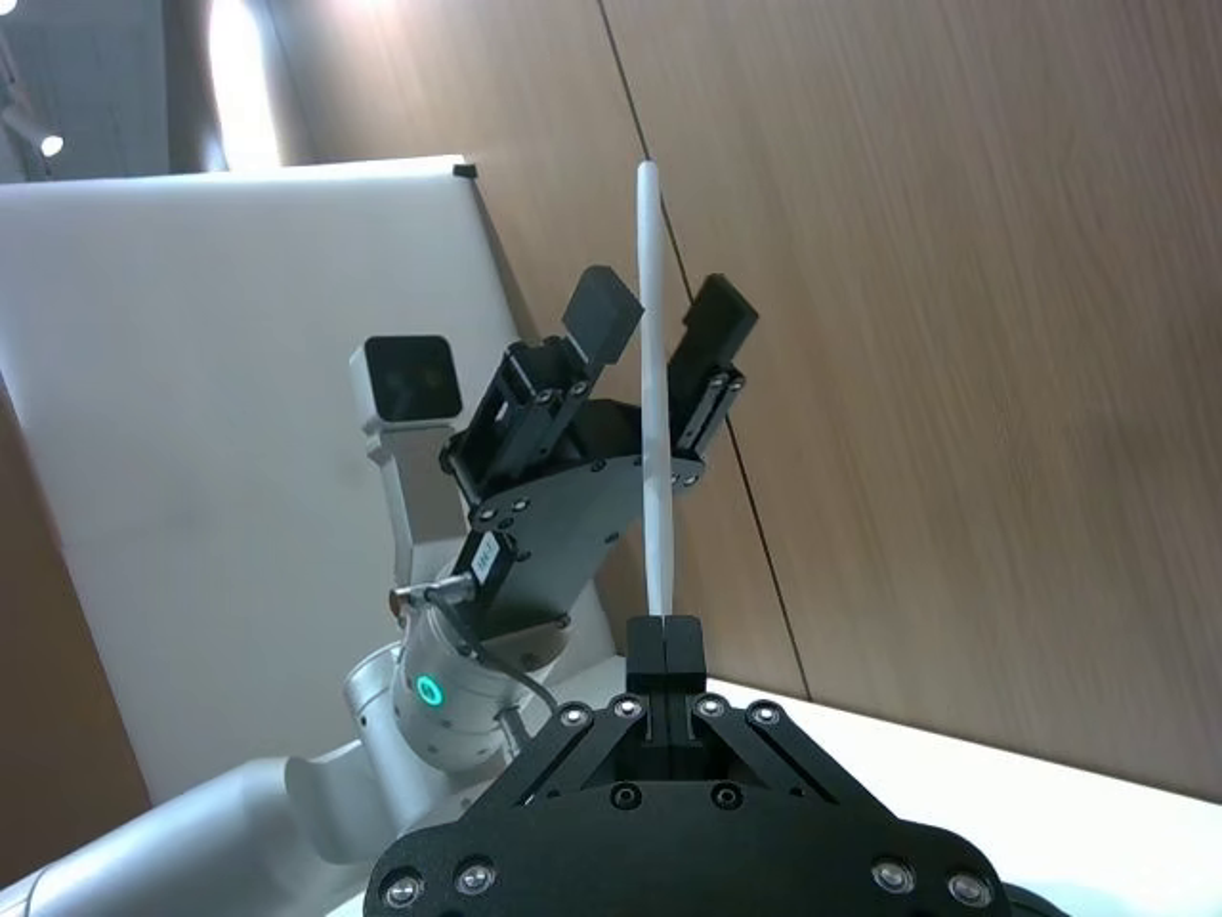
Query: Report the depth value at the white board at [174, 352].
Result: 784 mm.
